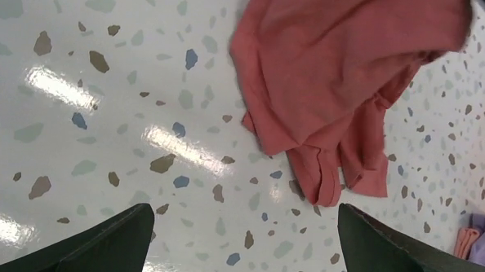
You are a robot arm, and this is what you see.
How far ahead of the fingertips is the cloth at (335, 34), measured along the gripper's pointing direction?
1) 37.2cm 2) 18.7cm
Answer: 2
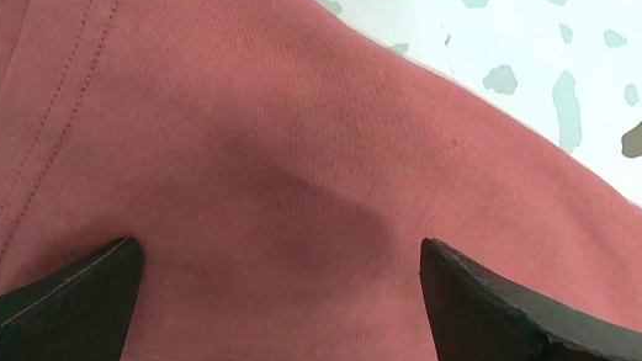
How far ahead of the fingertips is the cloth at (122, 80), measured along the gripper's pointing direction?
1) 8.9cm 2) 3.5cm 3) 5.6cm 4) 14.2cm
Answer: 2
